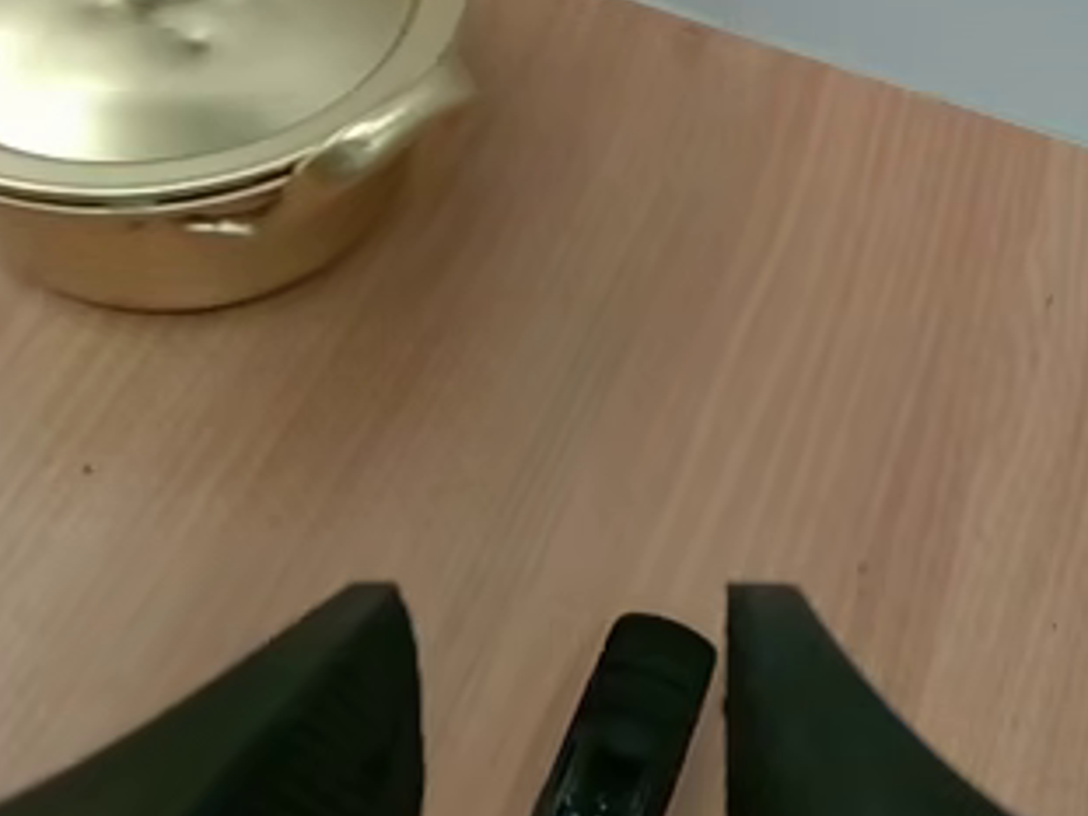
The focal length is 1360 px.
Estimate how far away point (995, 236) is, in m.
0.437
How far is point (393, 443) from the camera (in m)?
0.366
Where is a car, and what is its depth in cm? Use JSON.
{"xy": [620, 751], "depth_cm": 30.7}
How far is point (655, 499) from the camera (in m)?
0.366
